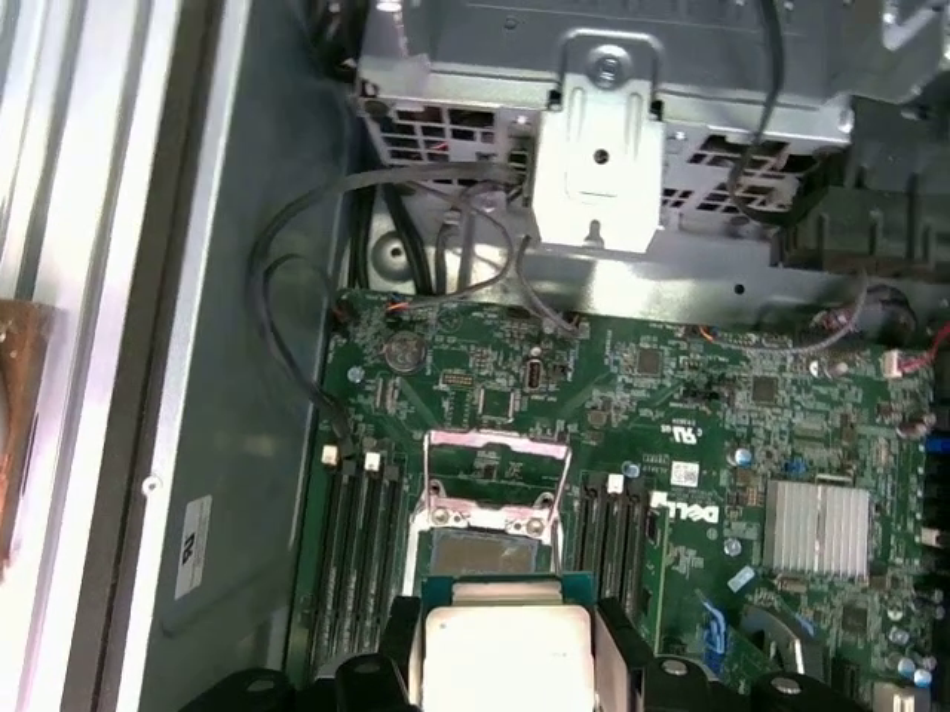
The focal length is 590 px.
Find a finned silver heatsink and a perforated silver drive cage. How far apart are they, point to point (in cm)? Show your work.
Finned silver heatsink: pixel (817, 522), depth ~ 27.6 cm
Perforated silver drive cage: pixel (621, 103), depth ~ 22.3 cm
Difference in the image plane ~ 20.5 cm
Depth difference = 27.6 - 22.3 = 5.3 cm
Total distance = sqrt(difference in the image plane**2 + depth difference**2) = sqrt(20.5**2 + 5.3**2) = 21.2 cm
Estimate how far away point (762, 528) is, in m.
0.287
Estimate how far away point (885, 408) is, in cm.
28.8
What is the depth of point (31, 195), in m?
0.338
